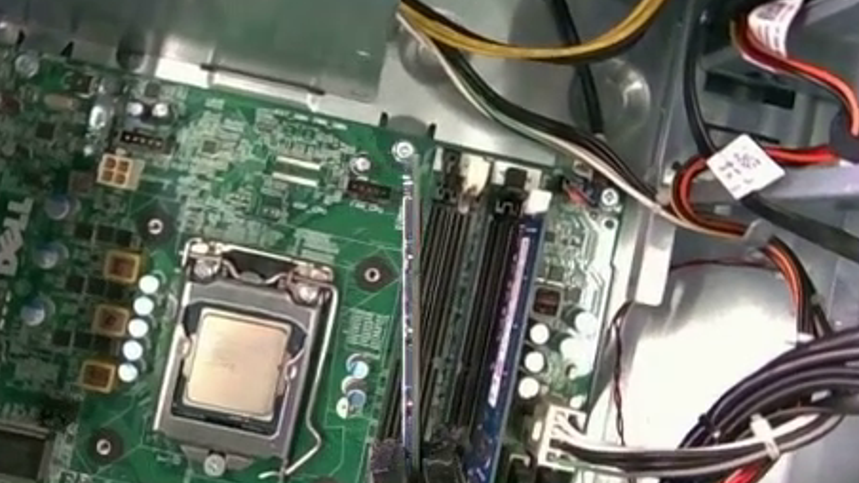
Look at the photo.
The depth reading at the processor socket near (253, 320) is 25.0 cm.
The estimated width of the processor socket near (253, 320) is 4.6 cm.
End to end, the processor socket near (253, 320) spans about 6.7 cm.
